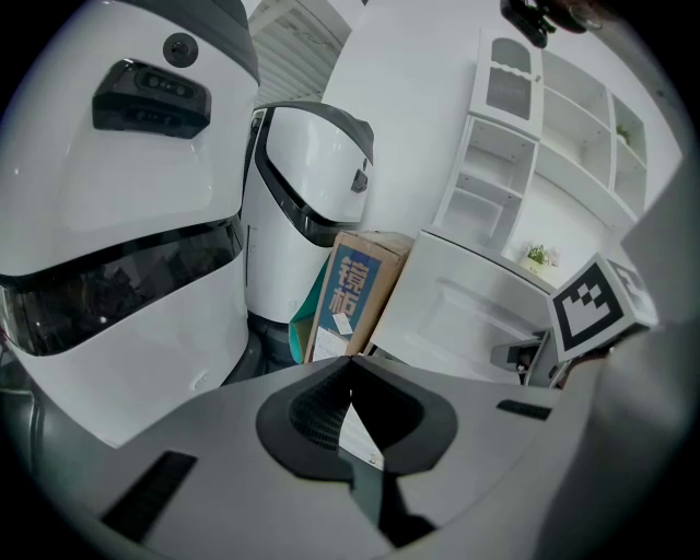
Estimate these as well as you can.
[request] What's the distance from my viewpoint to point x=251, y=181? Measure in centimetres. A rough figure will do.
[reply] Approximately 45 centimetres.
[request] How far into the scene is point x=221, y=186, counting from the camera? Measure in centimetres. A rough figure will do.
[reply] Approximately 23 centimetres.
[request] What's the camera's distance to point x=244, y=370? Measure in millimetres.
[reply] Approximately 451 millimetres.
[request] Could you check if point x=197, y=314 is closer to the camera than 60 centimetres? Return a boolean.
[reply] True
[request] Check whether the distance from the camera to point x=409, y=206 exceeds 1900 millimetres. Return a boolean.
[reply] False
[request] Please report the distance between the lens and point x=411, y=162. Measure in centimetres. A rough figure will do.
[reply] Approximately 74 centimetres.
